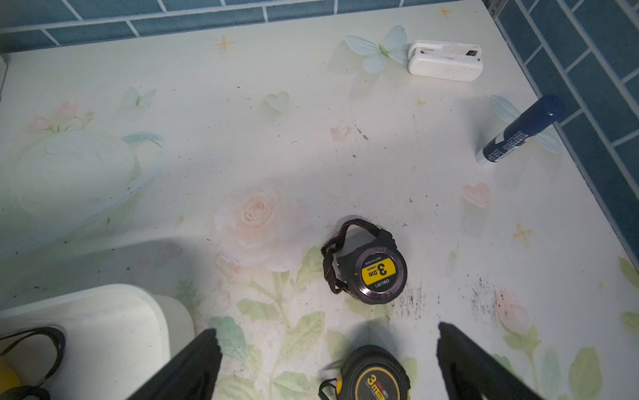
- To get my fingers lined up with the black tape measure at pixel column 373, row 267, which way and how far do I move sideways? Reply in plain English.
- The left-right offset of the black tape measure at pixel column 373, row 267 with respect to the end effector is 0.050m right.
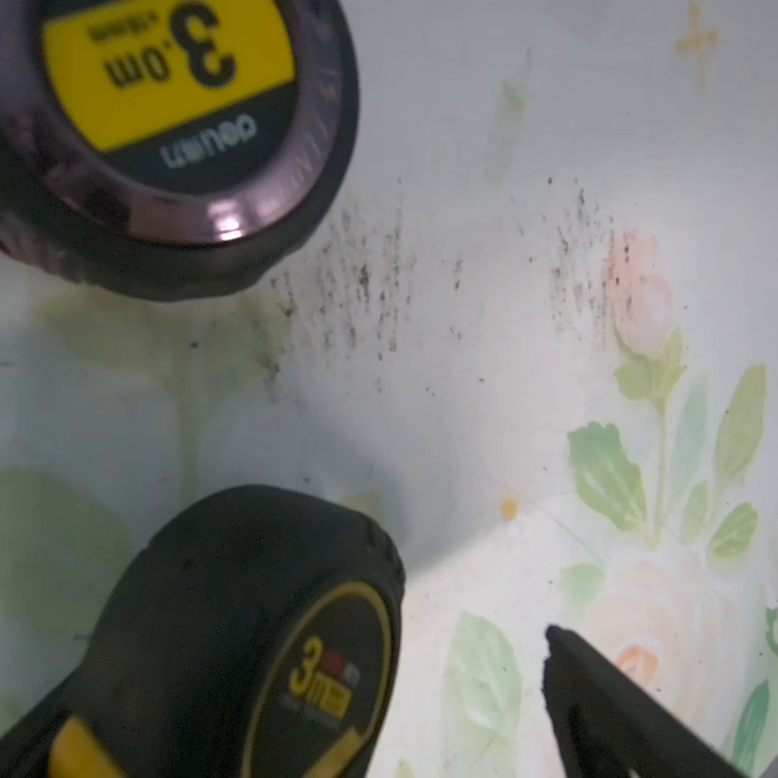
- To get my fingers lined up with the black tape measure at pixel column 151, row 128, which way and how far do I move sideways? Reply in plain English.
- The left-right offset of the black tape measure at pixel column 151, row 128 with respect to the end effector is 0.025m left.
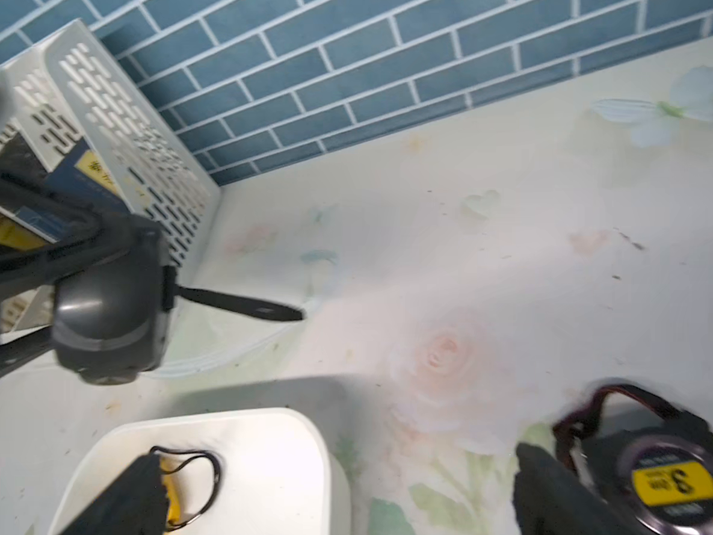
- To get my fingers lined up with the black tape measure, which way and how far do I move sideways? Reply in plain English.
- The left-right offset of the black tape measure with respect to the end effector is 0.177m right.
